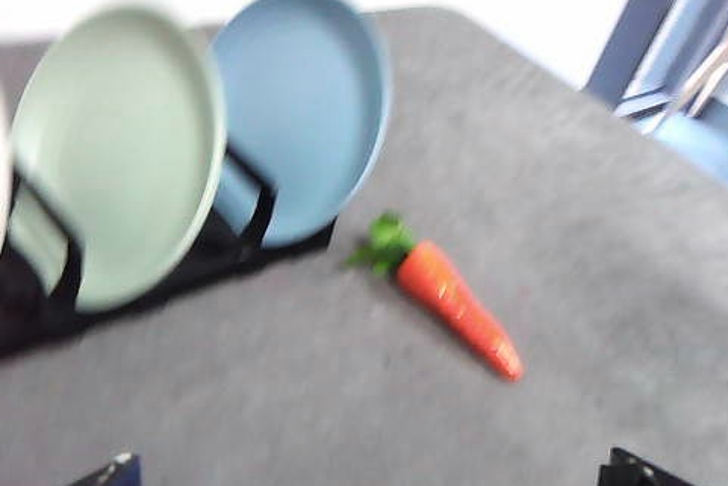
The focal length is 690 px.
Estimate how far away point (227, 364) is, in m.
0.484
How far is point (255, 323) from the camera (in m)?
0.520
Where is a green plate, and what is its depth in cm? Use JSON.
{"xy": [118, 123], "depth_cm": 48.7}
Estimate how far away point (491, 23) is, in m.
1.233
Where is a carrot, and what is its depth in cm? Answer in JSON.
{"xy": [418, 265], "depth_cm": 56.6}
